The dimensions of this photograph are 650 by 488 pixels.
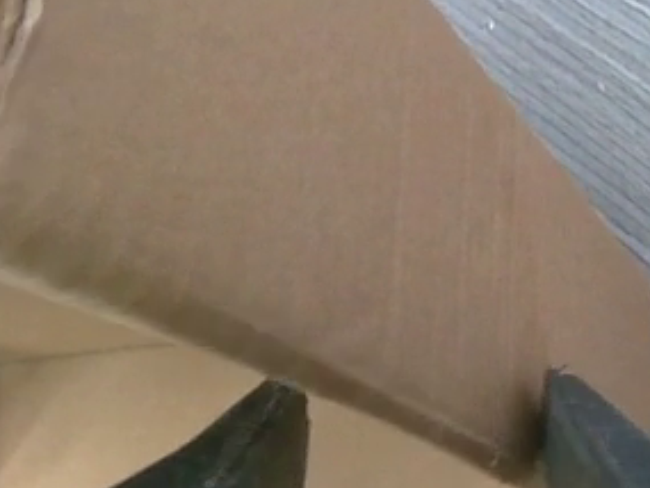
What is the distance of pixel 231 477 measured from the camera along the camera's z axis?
0.099 meters

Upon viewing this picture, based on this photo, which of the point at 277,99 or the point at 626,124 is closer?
the point at 277,99

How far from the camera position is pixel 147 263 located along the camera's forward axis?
85 millimetres

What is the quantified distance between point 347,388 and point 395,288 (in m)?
0.016

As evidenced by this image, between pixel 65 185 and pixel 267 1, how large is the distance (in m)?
0.038

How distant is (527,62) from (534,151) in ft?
0.341

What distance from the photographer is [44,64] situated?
78mm

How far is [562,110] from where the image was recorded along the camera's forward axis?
9.76 inches

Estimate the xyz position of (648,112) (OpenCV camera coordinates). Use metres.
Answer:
(0.087, -0.035, 0.232)

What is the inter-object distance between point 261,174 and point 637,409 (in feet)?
0.428

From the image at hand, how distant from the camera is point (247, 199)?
0.097m

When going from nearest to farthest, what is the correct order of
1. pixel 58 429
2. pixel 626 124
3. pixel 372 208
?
pixel 372 208
pixel 626 124
pixel 58 429

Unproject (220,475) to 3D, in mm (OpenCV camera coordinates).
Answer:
(-11, 25, 99)

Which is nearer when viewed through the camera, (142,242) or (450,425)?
(142,242)

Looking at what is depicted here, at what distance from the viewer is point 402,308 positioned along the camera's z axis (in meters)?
0.119

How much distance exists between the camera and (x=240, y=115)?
0.321ft

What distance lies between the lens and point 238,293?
9.4cm

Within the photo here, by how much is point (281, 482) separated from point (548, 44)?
17.4 centimetres

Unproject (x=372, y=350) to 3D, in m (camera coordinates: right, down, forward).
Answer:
(0.006, 0.013, 0.113)

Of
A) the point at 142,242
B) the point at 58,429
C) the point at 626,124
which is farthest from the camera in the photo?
the point at 58,429

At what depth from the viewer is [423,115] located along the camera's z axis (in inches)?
5.15

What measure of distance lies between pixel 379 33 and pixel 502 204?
41 millimetres

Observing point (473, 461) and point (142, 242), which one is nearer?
point (142, 242)
